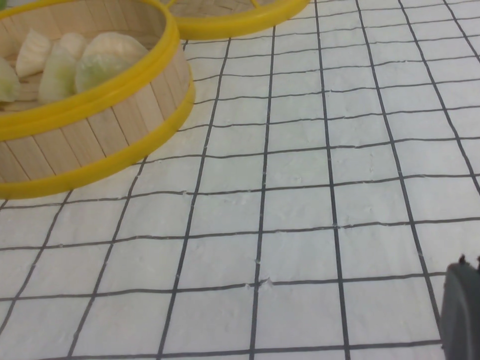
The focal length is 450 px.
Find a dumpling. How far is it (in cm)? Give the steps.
Position in the image: (34, 51)
Edge pixels: (24, 76), (41, 35)
Apparent size = sqrt((41 - 24)^2 + (76 - 35)^2) = 44 px
Real size: about 4.2 cm
Depth = focal length * real size / apparent size = 450 * 4.2 / 44 = 43.0 cm
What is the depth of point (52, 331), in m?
0.256
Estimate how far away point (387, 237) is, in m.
0.281
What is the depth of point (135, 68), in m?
0.336
